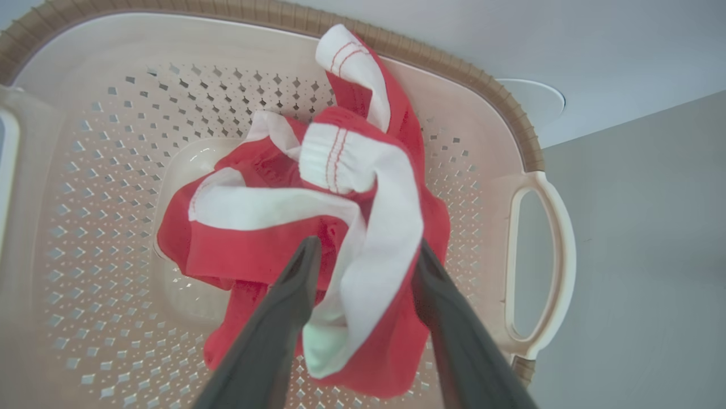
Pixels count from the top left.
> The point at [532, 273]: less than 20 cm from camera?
no
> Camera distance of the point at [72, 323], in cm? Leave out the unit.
15.1
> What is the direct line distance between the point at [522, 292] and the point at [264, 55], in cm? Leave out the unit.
38.5
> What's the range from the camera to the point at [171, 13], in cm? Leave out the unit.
14.2
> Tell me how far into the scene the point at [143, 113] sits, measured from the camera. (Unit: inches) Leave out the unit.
7.2
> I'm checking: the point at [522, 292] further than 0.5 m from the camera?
no
